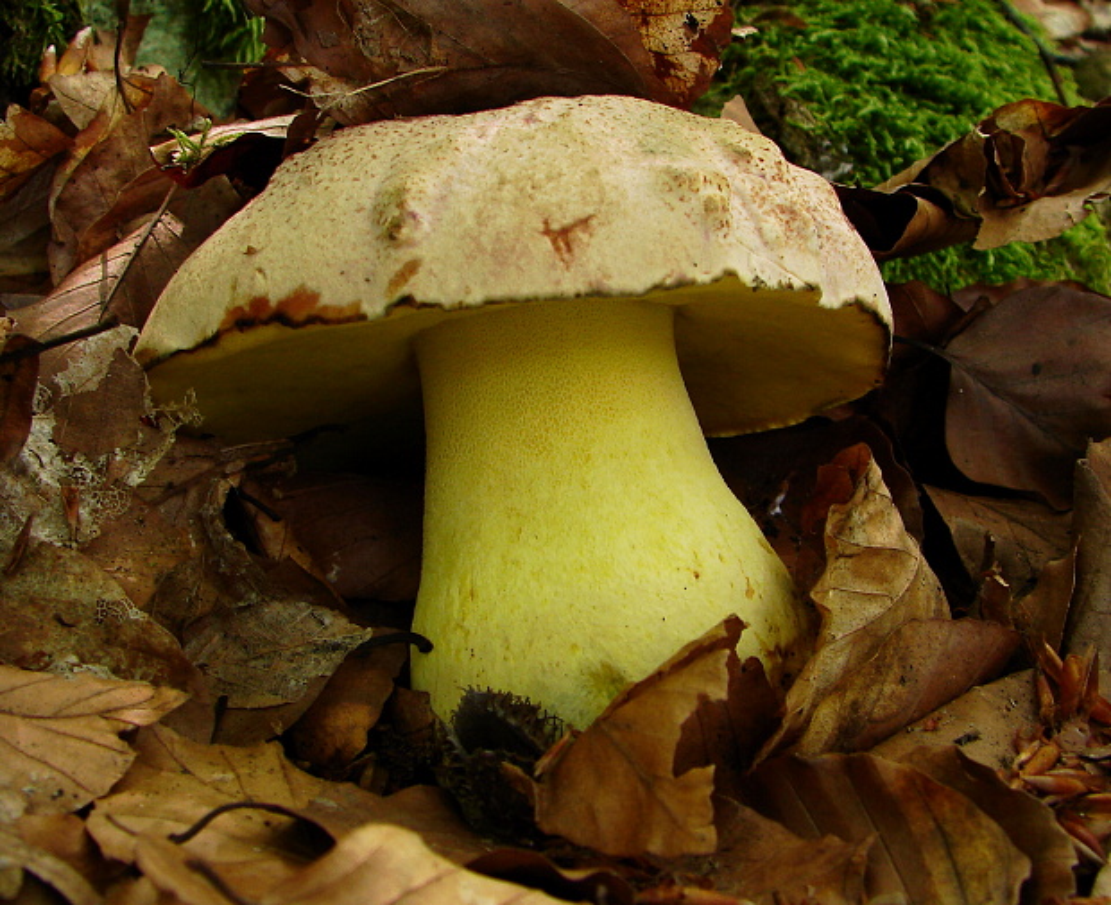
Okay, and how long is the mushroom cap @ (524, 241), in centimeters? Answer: 10.8 centimeters
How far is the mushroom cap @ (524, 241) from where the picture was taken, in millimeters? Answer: 214 millimeters
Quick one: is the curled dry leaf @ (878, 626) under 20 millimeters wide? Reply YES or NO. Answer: NO
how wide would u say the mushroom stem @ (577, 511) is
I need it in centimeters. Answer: 5.2 centimeters
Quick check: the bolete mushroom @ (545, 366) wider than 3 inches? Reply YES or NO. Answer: YES
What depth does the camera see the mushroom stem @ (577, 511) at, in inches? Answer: 9.7 inches
